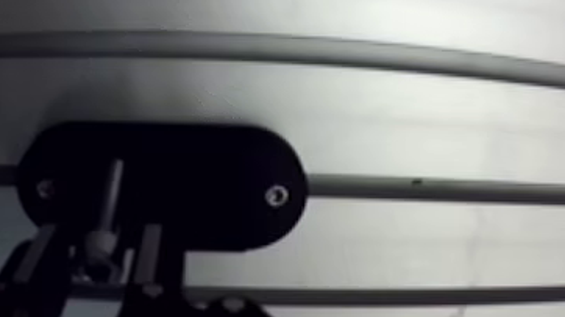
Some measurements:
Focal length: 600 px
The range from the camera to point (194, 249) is 0.208 meters.
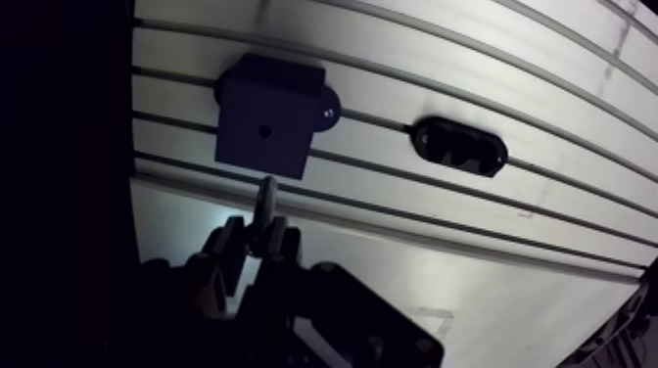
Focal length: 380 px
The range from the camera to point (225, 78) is 0.262 meters.
